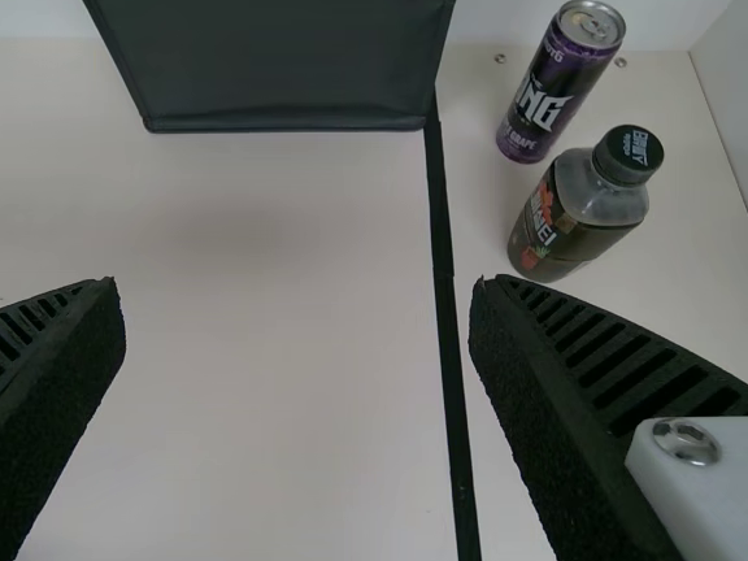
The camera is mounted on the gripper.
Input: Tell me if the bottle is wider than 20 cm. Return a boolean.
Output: False
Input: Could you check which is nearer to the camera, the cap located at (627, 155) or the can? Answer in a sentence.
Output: Looking at the cap located at (627, 155) and the can, what sits nearer the lens is the cap.
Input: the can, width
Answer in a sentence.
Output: The estimated width of the can is 5.6 cm.
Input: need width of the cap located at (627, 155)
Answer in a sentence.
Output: The real-world width of the cap located at (627, 155) is close to 4.2 cm.
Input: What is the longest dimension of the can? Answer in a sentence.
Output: Based on the photo, the length of the can is estimated at 15.5 cm.
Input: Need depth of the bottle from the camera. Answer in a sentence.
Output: The camera sees the bottle at a depth of 35.5 cm.
